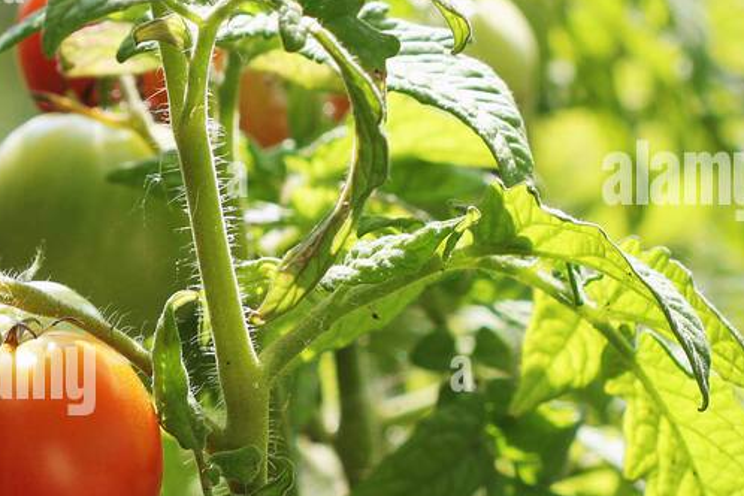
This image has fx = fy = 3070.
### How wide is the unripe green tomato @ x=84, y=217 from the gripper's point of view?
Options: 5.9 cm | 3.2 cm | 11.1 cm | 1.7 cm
5.9 cm

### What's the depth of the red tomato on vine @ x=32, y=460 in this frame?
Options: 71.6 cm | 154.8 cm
71.6 cm

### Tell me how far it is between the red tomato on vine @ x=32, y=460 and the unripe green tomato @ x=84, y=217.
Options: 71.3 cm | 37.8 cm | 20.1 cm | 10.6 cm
10.6 cm

